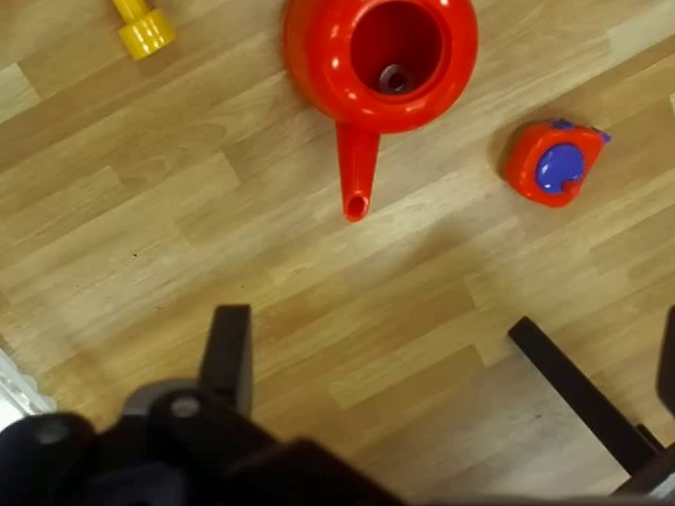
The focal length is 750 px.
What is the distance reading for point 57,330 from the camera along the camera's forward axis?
50.9 cm

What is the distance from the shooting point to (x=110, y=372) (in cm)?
52.9

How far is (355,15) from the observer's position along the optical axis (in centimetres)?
38.6

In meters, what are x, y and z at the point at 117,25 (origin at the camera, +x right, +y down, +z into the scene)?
(-0.130, -0.135, 0.441)

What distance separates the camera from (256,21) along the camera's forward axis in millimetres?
454

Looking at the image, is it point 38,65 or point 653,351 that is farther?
point 653,351

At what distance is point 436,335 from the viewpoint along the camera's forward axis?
56.4cm

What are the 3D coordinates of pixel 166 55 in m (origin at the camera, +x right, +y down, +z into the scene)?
(-0.104, -0.120, 0.452)

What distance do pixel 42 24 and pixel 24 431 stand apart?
0.386 metres

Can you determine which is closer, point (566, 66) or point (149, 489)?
point (149, 489)

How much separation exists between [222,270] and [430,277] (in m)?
0.148

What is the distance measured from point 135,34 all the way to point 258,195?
131 mm

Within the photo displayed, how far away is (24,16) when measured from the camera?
0.430m

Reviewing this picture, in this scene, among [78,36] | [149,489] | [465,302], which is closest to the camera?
[149,489]

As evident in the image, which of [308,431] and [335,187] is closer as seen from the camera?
[335,187]

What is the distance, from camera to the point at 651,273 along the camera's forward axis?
573mm

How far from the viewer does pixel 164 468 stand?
110mm

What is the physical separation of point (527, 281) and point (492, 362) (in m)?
0.071

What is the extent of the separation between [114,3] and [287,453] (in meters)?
0.380

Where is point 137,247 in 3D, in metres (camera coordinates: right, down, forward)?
(-0.133, -0.004, 0.497)

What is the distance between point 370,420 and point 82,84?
0.321 meters

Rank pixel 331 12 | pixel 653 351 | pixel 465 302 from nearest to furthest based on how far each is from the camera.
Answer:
pixel 331 12 → pixel 465 302 → pixel 653 351

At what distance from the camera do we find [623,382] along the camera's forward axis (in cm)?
60.6
